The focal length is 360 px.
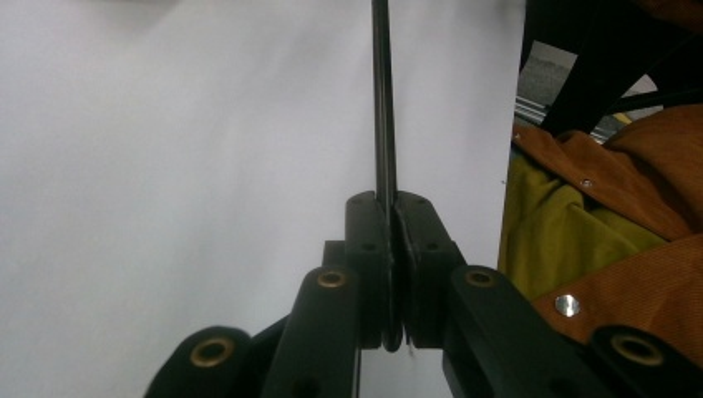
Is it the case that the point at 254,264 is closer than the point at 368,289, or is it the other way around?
the point at 368,289

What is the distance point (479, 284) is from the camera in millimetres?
68

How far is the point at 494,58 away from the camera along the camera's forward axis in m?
0.30

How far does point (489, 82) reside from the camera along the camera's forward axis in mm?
286

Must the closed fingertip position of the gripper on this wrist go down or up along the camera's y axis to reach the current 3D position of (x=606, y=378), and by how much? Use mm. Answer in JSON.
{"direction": "down", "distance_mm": 19}

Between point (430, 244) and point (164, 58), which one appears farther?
point (164, 58)

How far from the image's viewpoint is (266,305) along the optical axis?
16.6 cm

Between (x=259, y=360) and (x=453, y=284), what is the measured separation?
0.04 meters

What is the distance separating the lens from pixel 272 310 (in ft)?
0.54

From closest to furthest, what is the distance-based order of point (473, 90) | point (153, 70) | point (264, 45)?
point (153, 70), point (264, 45), point (473, 90)

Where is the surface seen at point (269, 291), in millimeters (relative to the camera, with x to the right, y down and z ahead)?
(-39, 43, 170)

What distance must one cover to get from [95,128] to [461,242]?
212 mm

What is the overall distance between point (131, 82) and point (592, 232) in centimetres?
32.6

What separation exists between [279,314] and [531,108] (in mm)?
1395

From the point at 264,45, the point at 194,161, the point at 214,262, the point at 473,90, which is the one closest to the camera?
the point at 214,262

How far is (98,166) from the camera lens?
18.3cm

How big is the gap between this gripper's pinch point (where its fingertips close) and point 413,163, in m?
0.12

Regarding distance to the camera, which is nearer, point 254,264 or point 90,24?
point 254,264

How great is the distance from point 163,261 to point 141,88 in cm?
11.2

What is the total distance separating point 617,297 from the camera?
233 mm

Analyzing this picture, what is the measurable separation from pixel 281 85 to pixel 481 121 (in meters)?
0.14

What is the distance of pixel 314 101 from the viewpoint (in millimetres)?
237

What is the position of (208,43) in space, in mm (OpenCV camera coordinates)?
(-98, -106, 243)

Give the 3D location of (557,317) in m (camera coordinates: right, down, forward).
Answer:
(0.142, 0.082, 0.247)

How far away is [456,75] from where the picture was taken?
28.2cm

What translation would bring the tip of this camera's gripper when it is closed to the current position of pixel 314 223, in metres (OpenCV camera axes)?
(-0.030, 0.005, 0.079)

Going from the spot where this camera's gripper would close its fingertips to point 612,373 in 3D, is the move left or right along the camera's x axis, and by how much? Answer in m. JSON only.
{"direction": "right", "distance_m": 0.029}
